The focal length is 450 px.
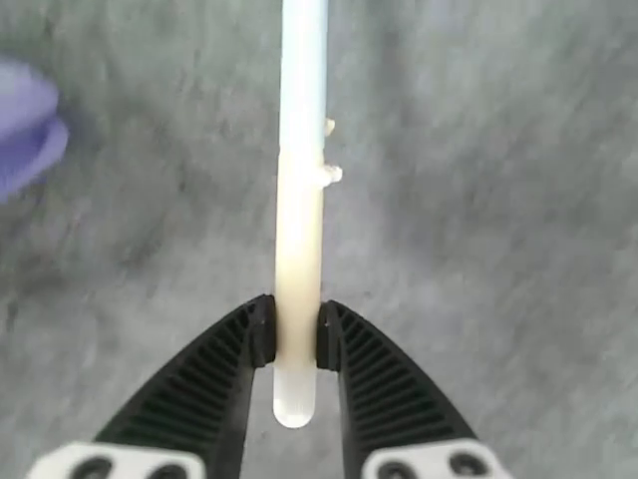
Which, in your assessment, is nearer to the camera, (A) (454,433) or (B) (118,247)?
(A) (454,433)

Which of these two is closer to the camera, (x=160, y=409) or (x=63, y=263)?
(x=160, y=409)

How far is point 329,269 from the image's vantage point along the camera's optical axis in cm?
19.1

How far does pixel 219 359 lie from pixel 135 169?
0.347 feet

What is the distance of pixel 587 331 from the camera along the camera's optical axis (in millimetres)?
204

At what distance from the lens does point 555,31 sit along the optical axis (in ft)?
0.556

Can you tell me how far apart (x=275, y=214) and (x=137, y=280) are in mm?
65

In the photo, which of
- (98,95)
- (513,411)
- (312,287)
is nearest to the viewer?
(312,287)

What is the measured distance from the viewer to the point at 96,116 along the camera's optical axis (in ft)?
0.559

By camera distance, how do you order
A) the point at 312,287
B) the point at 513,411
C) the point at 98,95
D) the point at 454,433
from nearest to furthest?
the point at 454,433, the point at 312,287, the point at 98,95, the point at 513,411

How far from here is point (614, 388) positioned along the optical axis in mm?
213

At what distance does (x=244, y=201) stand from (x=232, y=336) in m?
0.082

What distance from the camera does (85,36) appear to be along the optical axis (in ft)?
0.534

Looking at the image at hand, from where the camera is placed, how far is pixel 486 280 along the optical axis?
19.5cm

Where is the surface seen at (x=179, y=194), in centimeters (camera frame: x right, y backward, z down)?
(-5.9, -18.0, -1.8)

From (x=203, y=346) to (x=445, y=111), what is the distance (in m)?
0.127

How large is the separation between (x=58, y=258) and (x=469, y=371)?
7.29 inches

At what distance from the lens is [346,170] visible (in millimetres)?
180

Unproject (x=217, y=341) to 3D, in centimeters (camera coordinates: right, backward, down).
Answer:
(-2.6, -10.7, 2.4)

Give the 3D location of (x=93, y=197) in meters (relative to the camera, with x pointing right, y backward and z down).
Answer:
(-0.093, -0.179, -0.017)

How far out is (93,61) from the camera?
0.165 m

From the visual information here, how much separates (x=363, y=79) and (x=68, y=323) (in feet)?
0.524

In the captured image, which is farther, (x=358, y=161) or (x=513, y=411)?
(x=513, y=411)
